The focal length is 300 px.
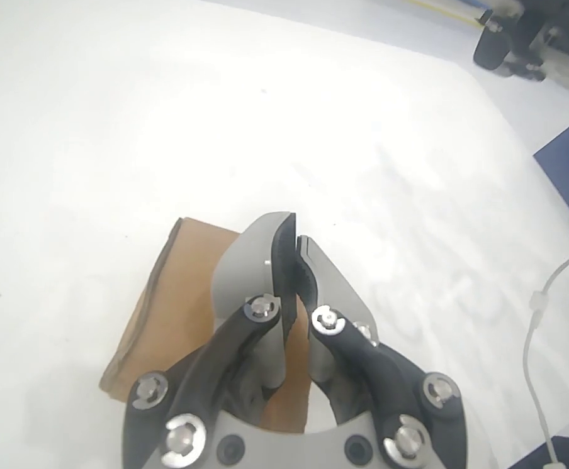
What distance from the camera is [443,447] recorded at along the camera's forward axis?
0.06 metres

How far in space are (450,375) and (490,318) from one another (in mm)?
86

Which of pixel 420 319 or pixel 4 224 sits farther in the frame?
pixel 420 319

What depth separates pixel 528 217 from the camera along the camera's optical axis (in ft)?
1.31

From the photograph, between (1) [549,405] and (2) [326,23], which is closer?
(1) [549,405]

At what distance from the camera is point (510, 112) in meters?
2.59

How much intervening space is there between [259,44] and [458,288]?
0.39 metres

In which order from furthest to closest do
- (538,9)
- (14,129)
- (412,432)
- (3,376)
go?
(14,129)
(3,376)
(538,9)
(412,432)

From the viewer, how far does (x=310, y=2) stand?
6.823 ft

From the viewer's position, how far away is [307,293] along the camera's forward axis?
0.364 feet

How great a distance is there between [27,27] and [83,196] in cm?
22.7

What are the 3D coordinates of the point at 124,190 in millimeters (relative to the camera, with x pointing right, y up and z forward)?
(-126, 34, 242)

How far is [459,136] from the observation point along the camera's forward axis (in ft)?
1.47

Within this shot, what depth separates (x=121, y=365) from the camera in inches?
4.79

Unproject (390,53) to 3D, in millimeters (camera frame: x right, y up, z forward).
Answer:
(184, 315, 515)

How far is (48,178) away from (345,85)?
1.192 ft

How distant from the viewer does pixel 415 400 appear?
68mm

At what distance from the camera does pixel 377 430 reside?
6.1cm

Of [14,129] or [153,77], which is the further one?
[153,77]

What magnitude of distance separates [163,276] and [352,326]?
9.5 cm

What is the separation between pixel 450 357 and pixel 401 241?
0.380ft

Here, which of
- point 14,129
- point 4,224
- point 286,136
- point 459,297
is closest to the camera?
point 4,224

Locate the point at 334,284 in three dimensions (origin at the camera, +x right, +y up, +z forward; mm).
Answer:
(17, -17, 104)
